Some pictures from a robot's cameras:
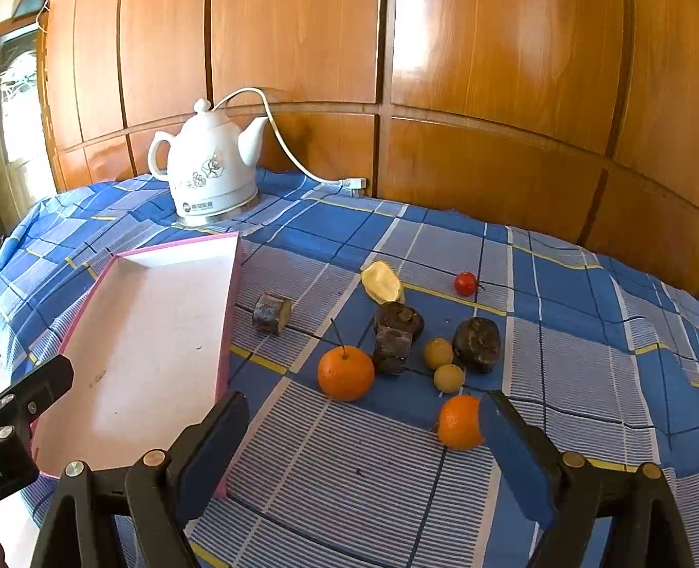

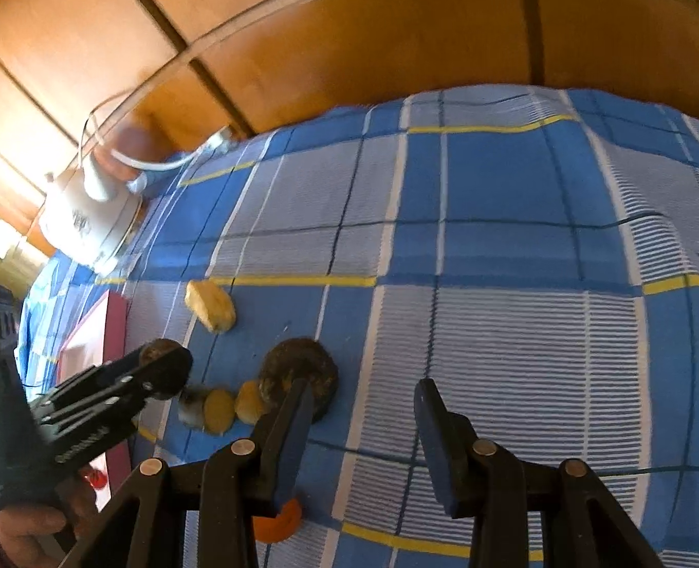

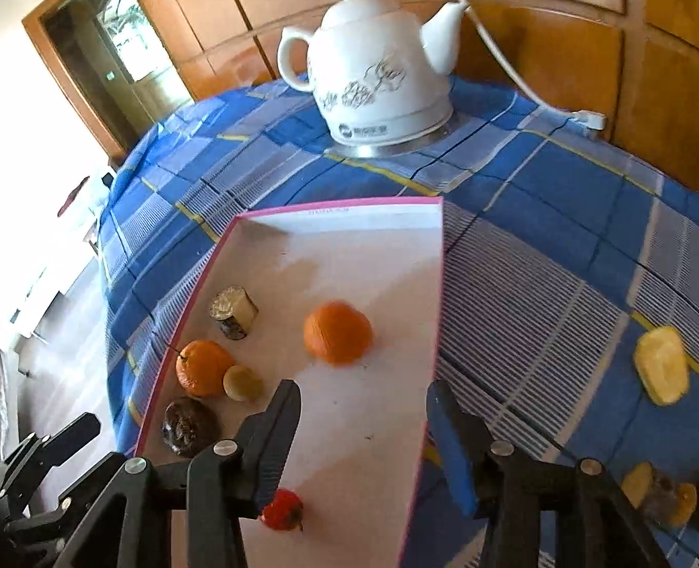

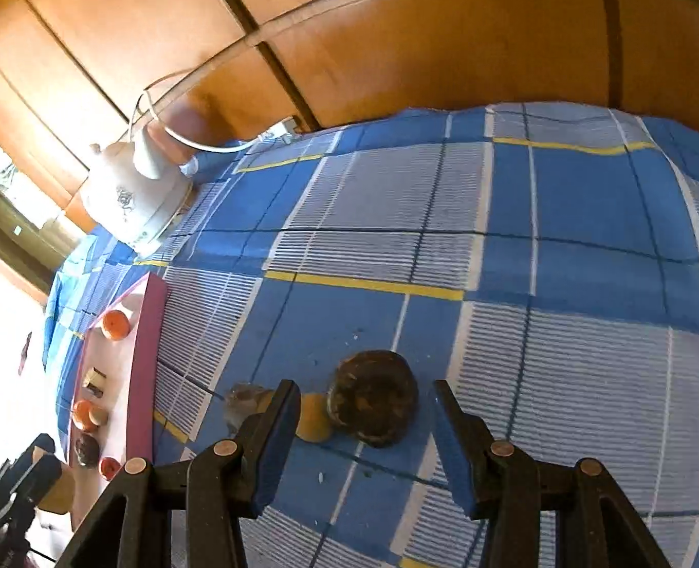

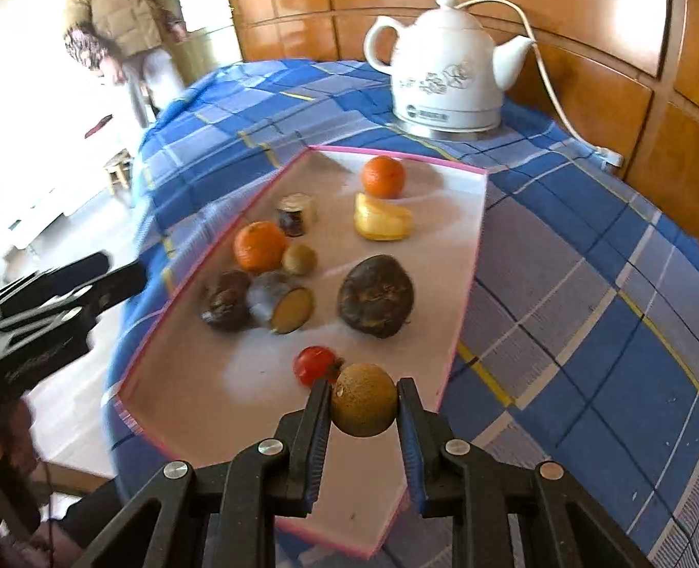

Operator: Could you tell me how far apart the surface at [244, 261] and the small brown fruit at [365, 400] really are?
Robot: 15.7cm
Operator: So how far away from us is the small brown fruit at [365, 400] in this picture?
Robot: 10.3cm
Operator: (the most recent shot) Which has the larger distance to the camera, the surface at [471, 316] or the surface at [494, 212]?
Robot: the surface at [494, 212]
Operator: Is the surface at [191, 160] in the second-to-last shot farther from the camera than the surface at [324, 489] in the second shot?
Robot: yes
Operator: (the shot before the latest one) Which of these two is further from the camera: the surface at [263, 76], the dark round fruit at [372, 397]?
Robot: the surface at [263, 76]
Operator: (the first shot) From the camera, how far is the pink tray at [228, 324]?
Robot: 25.8cm
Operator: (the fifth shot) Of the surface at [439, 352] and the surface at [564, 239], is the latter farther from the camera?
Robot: yes
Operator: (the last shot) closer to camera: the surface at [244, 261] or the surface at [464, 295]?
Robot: the surface at [464, 295]
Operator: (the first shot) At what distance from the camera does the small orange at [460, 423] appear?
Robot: 17.8cm
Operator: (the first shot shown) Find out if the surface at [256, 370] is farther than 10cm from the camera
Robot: yes
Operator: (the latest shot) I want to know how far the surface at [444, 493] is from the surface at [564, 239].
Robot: 26.0cm
